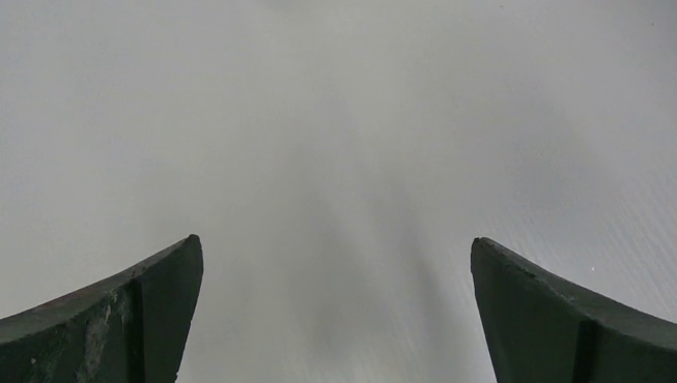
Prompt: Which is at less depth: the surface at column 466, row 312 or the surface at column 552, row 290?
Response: The surface at column 552, row 290.

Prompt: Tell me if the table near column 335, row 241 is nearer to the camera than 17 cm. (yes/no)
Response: No.

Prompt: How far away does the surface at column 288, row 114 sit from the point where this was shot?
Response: 27.7 cm.

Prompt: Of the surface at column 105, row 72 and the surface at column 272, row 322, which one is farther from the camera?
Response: The surface at column 105, row 72.

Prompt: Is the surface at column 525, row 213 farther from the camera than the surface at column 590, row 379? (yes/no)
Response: Yes.

